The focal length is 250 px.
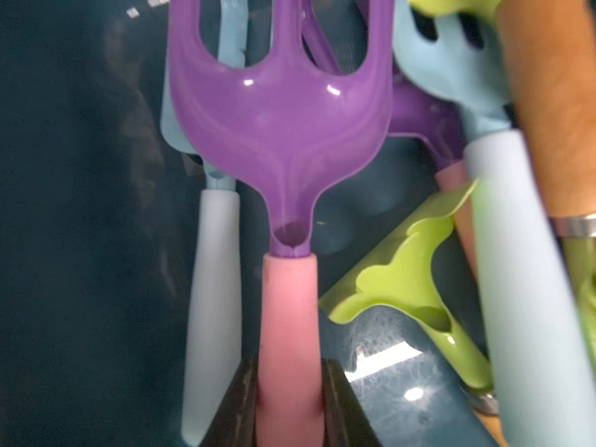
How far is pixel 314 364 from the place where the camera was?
7.2 cm

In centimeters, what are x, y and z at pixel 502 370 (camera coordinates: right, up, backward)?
(6.8, -4.6, -8.6)

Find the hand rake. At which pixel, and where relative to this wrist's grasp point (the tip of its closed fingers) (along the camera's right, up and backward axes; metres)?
(284, 128), offset (0.001, 0.080, 0.016)

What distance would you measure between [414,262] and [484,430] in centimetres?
8.9

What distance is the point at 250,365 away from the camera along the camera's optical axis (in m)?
0.081

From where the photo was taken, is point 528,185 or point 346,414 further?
point 528,185

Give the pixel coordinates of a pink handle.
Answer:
[287,309]

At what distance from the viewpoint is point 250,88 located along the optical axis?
0.077 meters

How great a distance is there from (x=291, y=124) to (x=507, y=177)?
0.253 ft

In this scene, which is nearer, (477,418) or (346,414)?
(346,414)

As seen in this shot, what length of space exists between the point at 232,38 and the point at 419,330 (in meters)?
0.161

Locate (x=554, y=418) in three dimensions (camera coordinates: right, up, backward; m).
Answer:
(0.075, -0.053, -0.076)

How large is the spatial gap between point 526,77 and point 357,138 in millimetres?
67

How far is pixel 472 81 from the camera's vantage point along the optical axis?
0.105 meters

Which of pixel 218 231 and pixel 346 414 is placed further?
pixel 218 231

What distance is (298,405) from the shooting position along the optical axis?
69 mm

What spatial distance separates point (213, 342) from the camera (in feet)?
0.334

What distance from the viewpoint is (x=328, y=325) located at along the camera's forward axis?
0.125 m

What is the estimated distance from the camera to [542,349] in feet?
0.262
